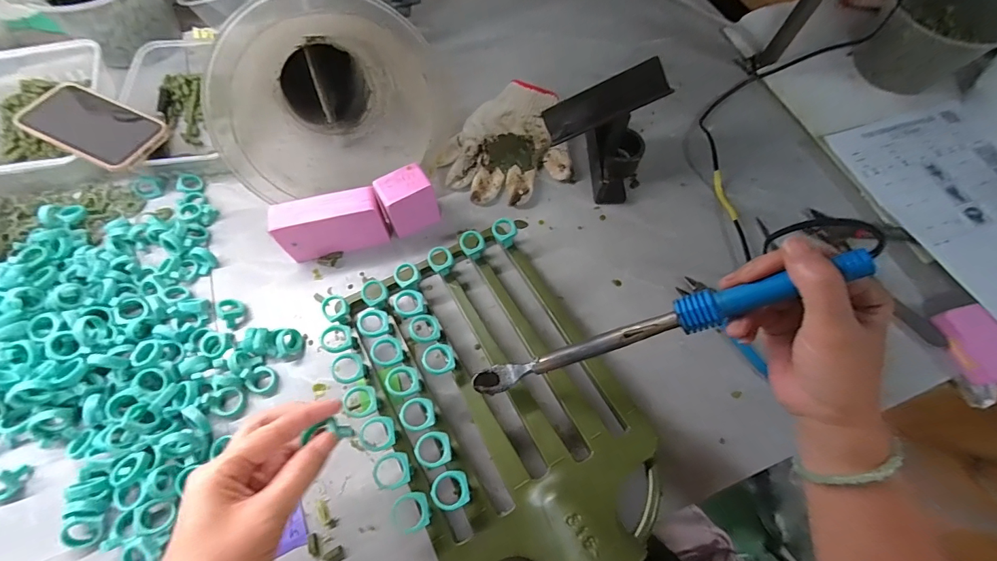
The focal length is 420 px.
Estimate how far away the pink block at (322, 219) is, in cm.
45.0
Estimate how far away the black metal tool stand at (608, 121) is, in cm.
47.7
